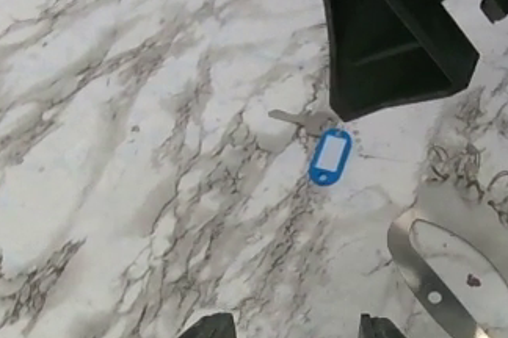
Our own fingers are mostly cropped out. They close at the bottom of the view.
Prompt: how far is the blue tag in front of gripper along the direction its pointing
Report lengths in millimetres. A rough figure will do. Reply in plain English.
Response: The blue tag is 258 mm ahead.

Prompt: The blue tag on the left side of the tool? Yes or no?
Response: No.

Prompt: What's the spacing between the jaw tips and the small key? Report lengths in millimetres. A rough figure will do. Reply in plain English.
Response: About 326 mm straight-line.

